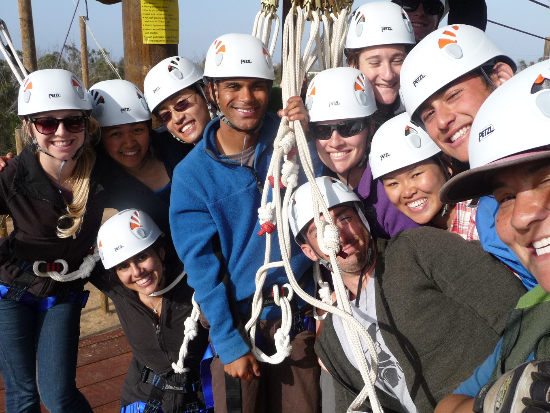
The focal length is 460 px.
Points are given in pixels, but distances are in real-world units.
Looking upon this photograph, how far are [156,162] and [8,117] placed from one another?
1683 centimetres

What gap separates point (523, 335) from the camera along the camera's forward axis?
1252 millimetres

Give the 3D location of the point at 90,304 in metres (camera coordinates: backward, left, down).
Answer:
(-7.45, 2.92, 1.55)

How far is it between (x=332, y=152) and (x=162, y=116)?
1349mm

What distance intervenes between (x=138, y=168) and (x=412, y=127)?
178 centimetres

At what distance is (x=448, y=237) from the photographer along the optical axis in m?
1.95

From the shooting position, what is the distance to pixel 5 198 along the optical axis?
277 centimetres

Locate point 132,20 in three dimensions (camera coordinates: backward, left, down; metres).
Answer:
(-3.38, 1.05, -1.37)

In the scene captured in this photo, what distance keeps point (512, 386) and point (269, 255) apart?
55.5 inches

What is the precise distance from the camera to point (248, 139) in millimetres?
2487

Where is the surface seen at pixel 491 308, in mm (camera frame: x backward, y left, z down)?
(-1767, -837, 395)

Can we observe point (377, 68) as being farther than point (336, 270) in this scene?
Yes

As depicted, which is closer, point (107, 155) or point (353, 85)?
point (353, 85)

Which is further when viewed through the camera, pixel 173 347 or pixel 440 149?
pixel 173 347

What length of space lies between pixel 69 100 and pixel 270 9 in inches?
51.9

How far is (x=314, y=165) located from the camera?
8.49 ft

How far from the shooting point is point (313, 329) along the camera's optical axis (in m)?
2.58

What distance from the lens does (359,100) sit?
7.88ft

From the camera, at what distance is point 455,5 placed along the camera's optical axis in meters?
3.02

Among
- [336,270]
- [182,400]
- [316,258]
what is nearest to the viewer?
[336,270]

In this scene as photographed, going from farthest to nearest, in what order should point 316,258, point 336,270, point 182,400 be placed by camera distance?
point 182,400
point 316,258
point 336,270

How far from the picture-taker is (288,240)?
6.97ft

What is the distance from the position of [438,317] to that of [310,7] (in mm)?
1636
